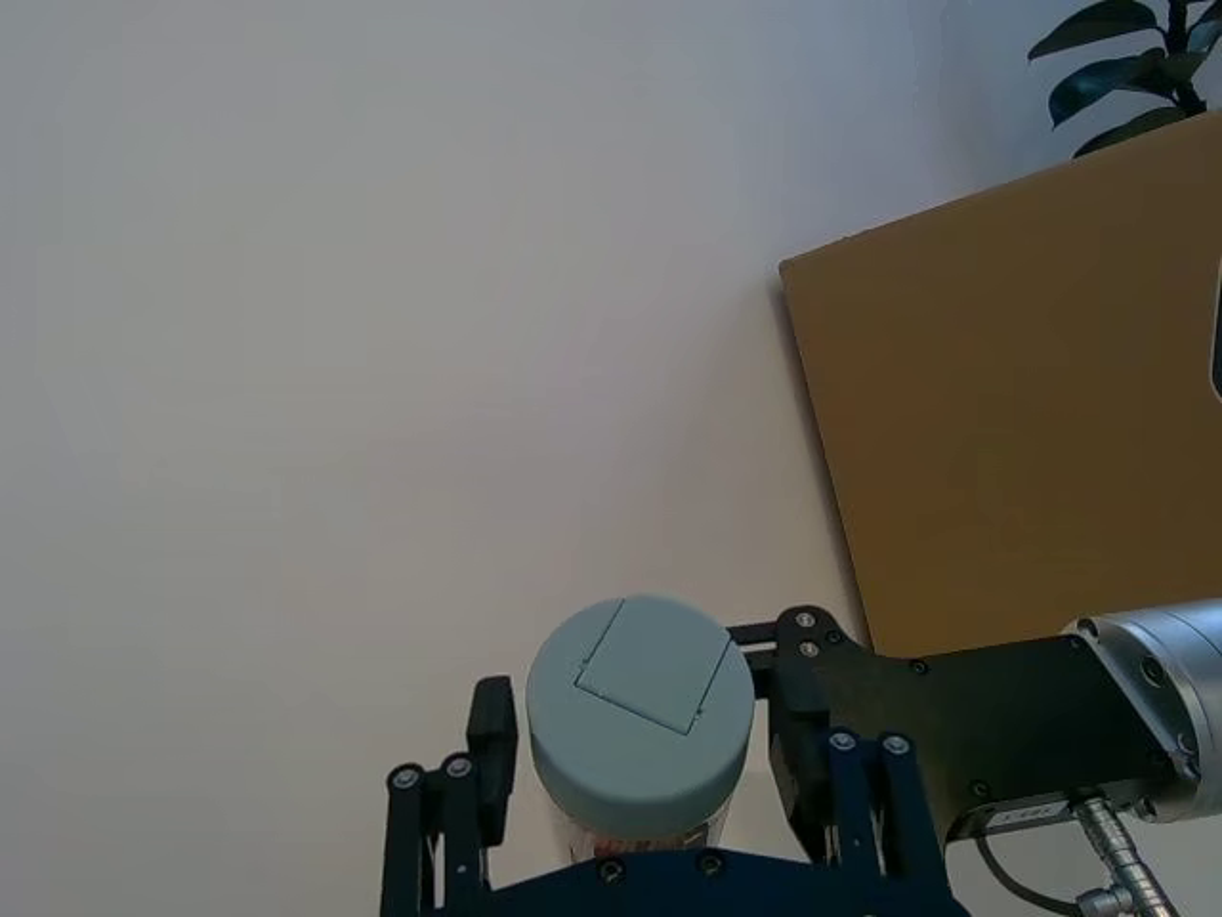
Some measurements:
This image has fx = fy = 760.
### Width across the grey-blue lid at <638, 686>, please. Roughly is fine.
5 cm.

